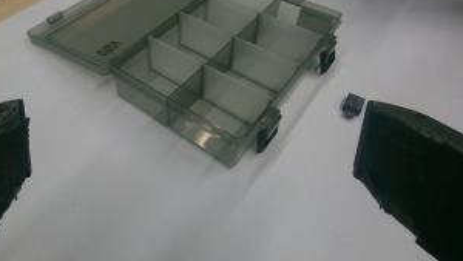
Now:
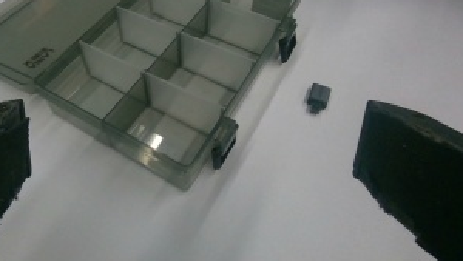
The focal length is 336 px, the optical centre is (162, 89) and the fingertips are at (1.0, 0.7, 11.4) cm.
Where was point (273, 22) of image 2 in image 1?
[316, 36]
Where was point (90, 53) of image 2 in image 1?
[155, 46]
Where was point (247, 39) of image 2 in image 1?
[291, 50]
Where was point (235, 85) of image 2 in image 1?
[277, 88]
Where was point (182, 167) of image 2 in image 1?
[235, 139]
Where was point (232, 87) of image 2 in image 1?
[274, 89]
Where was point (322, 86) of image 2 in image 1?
[357, 96]
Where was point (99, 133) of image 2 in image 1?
[160, 111]
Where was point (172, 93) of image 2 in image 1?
[225, 84]
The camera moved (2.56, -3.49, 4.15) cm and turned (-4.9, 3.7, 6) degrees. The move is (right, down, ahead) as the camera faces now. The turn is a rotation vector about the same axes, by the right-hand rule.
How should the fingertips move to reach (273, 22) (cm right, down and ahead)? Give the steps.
Match in image 1: (316, 36)
Lens distortion: small
With the camera's turn undone = (316, 36) rotated by (4.9, -3.7, -6) degrees = (285, -7)
Shift in y = -7 − 22 = -29 px
Pixels from centre = -7 − 89 = -96 px
Depth = (focal length × move down − pixels from centre × move ahead) / shift = (336 × (-3.49) − (-96) × 4.15) / (-29) = (-1172.64 − (-398.4)) / (-29) = -774.24 / (-29) = 26.7 cm
Right of the camera = (x − centre x) × depth / focal length = (273 − 162) × 26.7 / 336 = 8.8 cm
Down from the camera = (y − centre y) × depth / focal length = (22 − 89) × 26.7 / 336 = -5.3 cm
From the fingertips = (right, down, depth) − fingertips = (8.8, -5.3, 26.7) − (1.0, 0.7, 11.4) = (7.8, -6.0, 15.3) cm
Between the fingers? no
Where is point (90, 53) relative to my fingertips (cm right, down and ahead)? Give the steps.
Match in image 1: (155, 46)
Lens distortion: small
With the camera's turn undone = (155, 46) rotated by (4.9, -3.7, -6) degrees = (127, 18)
Shift in x = 127 − 90 = 37 px
Pixels from centre = 127 − 162 = -35 px
Depth = (focal length × move right − pixels from centre × move ahead) / shift = (336 × 2.56 − (-35) × 4.15) / 37 = (860.16 − (-145.25)) / 37 = 1005.41 / 37 = 27.2 cm
Right of the camera = (x − centre x) × depth / focal length = (90 − 162) × 27.2 / 336 = -5.8 cm
Down from the camera = (y − centre y) × depth / focal length = (53 − 89) × 27.2 / 336 = -2.9 cm
From the fingertips = (right, down, depth) − fingertips = (-5.8, -2.9, 27.2) − (1.0, 0.7, 11.4) = (-6.8, -3.6, 15.8) cm
Between the fingers? no
